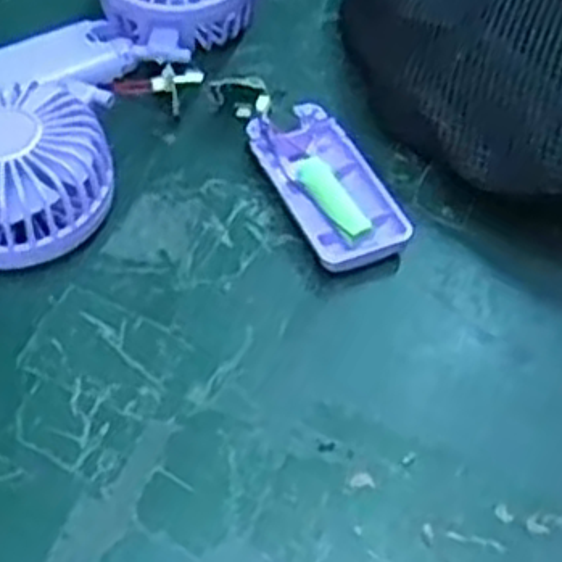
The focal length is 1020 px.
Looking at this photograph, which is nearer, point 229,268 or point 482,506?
point 482,506

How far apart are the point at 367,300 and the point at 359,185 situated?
57 mm

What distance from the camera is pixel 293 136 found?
0.499 metres

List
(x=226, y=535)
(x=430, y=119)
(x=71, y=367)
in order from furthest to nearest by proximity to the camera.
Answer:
(x=430, y=119) > (x=71, y=367) > (x=226, y=535)

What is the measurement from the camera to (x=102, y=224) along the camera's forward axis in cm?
45.7

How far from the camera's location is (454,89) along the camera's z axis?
1.559 ft

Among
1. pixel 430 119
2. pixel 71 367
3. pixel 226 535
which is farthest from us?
pixel 430 119

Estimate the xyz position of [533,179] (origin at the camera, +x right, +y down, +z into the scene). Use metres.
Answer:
(0.112, -0.045, 0.457)

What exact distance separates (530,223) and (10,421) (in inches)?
9.50

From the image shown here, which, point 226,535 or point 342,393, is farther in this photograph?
point 342,393

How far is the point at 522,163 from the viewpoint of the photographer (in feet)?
1.503

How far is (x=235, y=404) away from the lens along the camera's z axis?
0.418 m

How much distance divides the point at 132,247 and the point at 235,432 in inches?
4.10

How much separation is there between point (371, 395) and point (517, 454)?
6.1 cm

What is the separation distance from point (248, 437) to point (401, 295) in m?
0.100

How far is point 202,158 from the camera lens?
499mm

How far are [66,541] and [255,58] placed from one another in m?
0.283

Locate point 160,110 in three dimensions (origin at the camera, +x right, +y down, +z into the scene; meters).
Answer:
(-0.061, -0.087, 0.513)

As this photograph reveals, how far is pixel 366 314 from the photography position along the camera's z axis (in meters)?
0.450

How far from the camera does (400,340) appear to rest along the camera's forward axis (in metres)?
0.443

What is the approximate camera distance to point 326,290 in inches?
17.92

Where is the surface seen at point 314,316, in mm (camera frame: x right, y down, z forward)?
(15, 15, 446)
